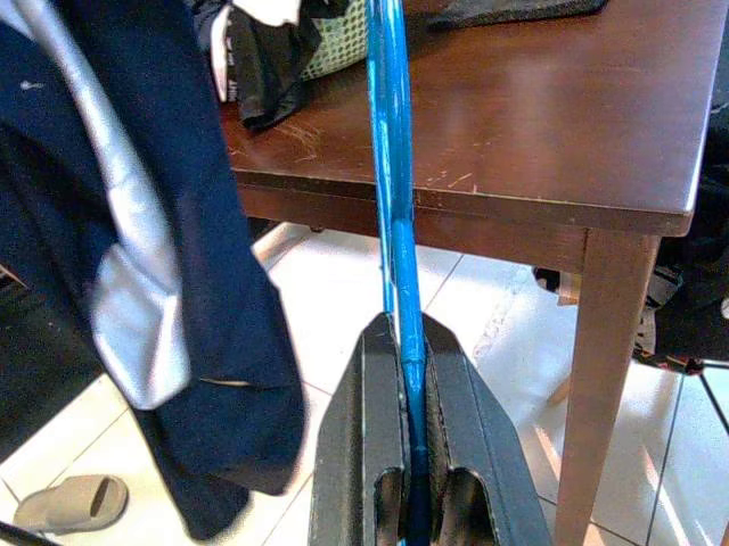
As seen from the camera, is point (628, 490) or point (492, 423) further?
point (628, 490)

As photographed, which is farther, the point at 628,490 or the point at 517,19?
the point at 628,490

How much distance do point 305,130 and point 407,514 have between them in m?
0.434

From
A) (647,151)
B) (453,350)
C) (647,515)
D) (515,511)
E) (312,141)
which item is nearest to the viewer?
(515,511)

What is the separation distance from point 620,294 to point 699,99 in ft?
0.510

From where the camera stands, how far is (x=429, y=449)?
0.243 feet

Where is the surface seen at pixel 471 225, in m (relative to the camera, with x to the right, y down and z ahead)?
(0.075, -0.029, 0.331)

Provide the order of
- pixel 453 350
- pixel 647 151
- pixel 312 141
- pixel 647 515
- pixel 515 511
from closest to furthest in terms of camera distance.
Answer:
pixel 515 511, pixel 453 350, pixel 647 151, pixel 312 141, pixel 647 515

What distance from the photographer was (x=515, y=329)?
106.4 cm

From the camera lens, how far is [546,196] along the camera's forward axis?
293 millimetres

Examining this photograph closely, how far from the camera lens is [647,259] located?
0.280m

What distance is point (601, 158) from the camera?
1.006 feet

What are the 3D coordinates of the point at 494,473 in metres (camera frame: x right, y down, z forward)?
(0.018, 0.029, 0.065)

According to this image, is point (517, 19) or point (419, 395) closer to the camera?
point (419, 395)

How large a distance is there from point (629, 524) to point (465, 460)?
2.811 ft

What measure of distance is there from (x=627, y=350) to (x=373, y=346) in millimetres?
324

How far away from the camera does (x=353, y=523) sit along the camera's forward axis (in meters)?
0.062

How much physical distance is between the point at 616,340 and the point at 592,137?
148 millimetres

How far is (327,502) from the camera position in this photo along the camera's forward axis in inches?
2.52

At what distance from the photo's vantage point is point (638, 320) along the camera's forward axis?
1.043ft

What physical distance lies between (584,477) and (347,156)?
0.403 metres

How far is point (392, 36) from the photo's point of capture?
0.091 meters

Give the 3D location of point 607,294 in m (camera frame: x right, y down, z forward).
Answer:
(0.163, 0.019, 0.311)
